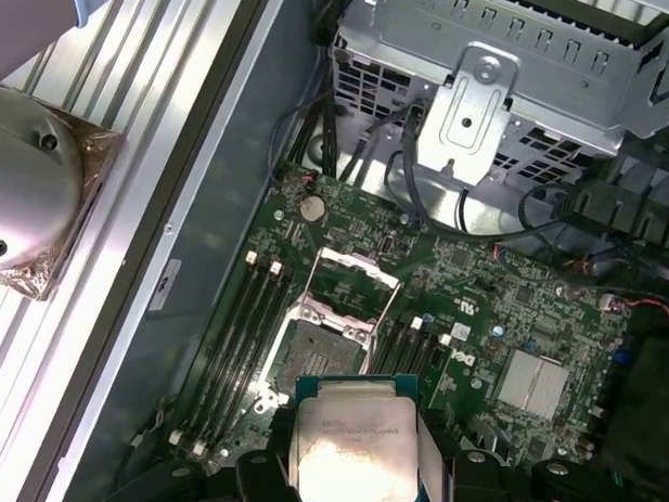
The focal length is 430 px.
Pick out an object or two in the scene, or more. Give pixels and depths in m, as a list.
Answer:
- cpu cover (356, 279): 0.342 m

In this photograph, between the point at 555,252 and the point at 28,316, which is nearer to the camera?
the point at 555,252

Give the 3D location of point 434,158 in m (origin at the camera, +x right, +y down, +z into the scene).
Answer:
(0.062, -0.057, 0.267)

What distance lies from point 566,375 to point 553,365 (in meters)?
0.01

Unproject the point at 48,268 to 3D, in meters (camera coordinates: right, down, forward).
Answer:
(-0.242, 0.015, 0.360)

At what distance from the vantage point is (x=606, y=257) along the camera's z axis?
1.062ft

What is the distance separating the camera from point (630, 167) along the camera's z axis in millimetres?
266

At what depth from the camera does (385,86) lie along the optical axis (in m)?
0.30

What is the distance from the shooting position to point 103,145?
0.37m

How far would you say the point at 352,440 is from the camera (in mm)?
150

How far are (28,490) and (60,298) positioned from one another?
0.22 m

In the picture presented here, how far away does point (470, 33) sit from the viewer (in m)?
0.27

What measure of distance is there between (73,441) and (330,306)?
0.635 feet

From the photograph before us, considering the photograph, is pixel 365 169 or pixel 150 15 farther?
pixel 150 15

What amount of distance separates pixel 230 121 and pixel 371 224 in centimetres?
16.5

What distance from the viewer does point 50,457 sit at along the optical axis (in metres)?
0.19

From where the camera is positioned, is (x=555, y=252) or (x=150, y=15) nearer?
(x=555, y=252)

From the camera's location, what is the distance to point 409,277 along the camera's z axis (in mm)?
342
